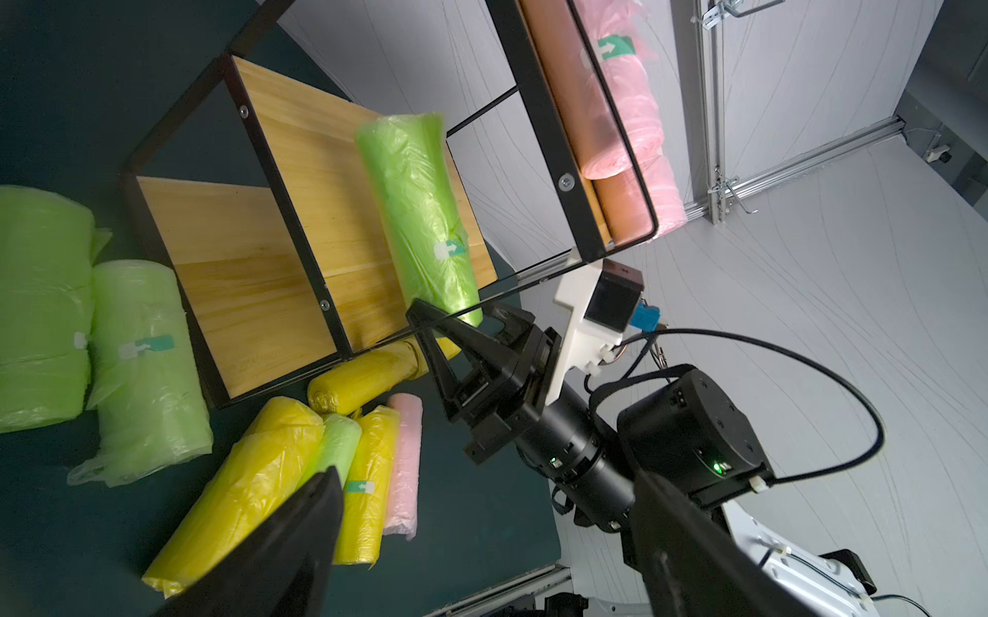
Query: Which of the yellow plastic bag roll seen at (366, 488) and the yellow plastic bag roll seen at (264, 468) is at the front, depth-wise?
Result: The yellow plastic bag roll seen at (264, 468)
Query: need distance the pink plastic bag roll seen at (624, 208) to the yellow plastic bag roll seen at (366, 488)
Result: 0.350 m
